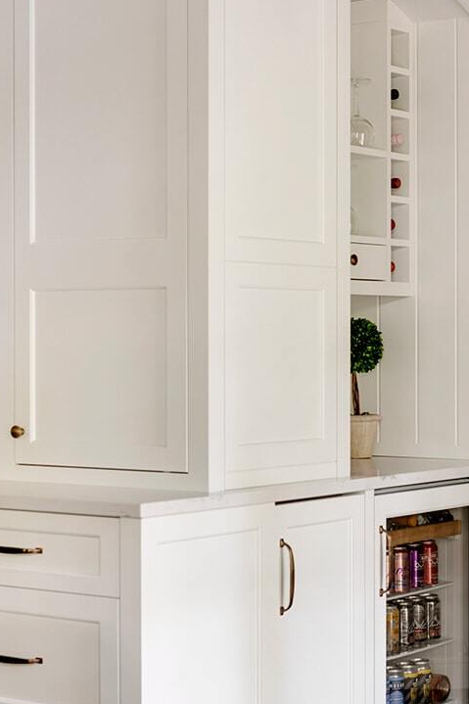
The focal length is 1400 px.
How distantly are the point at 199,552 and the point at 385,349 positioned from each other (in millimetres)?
1387

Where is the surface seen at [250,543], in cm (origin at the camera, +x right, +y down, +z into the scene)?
(4, 45, 325)

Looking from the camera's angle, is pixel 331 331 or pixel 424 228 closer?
pixel 331 331

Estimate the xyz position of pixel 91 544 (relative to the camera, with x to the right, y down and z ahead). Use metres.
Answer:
(-0.31, 0.42, 3.02)

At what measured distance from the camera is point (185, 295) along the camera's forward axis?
10.6ft

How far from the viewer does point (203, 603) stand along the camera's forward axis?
311 centimetres

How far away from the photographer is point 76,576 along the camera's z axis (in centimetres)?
304

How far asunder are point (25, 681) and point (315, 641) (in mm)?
741

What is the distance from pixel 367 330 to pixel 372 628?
85cm

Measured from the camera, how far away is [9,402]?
11.6ft

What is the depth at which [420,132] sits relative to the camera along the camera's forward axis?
4.25 m

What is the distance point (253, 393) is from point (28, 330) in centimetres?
59

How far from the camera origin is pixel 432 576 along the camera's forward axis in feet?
12.9

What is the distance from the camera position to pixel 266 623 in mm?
3292

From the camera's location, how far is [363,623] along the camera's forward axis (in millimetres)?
3609

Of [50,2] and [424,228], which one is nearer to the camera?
[50,2]

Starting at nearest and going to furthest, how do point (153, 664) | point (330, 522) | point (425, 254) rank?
1. point (153, 664)
2. point (330, 522)
3. point (425, 254)

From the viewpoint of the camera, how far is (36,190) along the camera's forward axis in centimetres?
347

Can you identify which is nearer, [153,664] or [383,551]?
[153,664]

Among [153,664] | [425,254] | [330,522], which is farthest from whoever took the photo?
[425,254]

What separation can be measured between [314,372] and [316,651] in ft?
2.28

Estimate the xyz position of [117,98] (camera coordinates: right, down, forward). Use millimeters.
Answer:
(-281, -606, 3345)

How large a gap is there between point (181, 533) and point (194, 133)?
0.92 m
